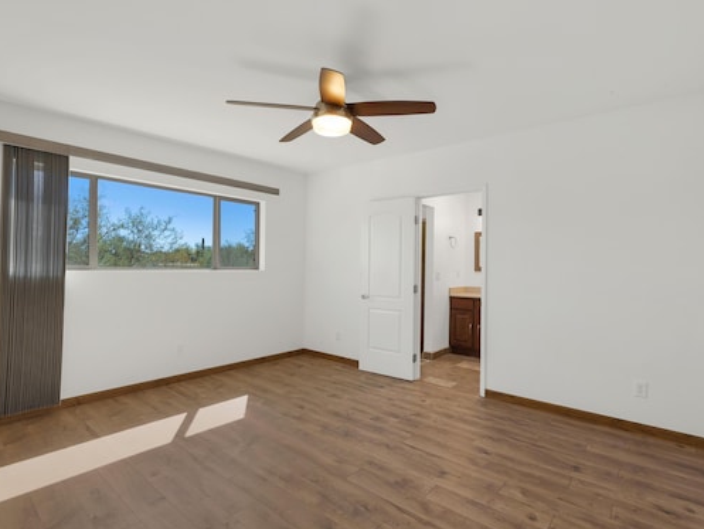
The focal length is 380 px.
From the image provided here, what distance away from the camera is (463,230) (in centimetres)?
654

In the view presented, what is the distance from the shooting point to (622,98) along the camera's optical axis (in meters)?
3.04

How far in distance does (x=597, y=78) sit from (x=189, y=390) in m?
4.58

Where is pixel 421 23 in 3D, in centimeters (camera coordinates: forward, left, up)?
(214, -39, 135)

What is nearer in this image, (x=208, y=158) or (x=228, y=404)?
(x=228, y=404)

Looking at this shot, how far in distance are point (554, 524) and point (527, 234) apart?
8.13 feet

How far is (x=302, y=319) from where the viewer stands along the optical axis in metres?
5.73

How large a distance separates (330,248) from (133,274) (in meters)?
2.51

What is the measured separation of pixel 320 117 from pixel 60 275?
2.82 metres

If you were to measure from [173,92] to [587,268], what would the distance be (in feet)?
12.4

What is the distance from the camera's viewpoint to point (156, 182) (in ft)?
13.5

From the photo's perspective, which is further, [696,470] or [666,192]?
[666,192]

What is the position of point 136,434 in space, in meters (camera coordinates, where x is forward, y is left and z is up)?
(2.94, 1.70, -1.35)

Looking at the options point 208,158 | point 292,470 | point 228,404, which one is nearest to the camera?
point 292,470

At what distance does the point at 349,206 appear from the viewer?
5204 mm

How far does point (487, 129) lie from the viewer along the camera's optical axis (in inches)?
148

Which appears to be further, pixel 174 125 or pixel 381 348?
pixel 381 348

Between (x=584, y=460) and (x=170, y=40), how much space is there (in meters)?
3.89

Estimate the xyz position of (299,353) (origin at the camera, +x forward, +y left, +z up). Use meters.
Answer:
(5.66, 0.80, -1.35)

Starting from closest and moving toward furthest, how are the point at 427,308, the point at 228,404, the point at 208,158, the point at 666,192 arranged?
the point at 666,192 < the point at 228,404 < the point at 208,158 < the point at 427,308

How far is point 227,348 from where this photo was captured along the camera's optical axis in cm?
476

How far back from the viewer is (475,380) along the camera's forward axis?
4.52 m

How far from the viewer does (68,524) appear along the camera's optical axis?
6.28ft
